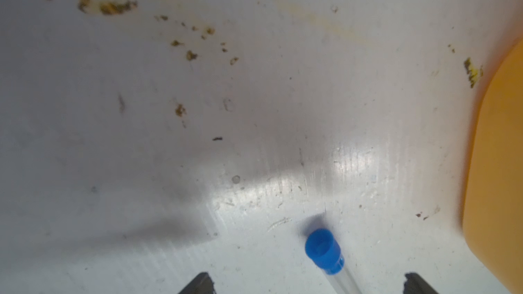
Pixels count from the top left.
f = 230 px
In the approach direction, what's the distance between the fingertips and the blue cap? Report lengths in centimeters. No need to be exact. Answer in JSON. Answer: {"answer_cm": 2}
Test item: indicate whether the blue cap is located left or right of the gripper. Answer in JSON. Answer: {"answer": "right"}
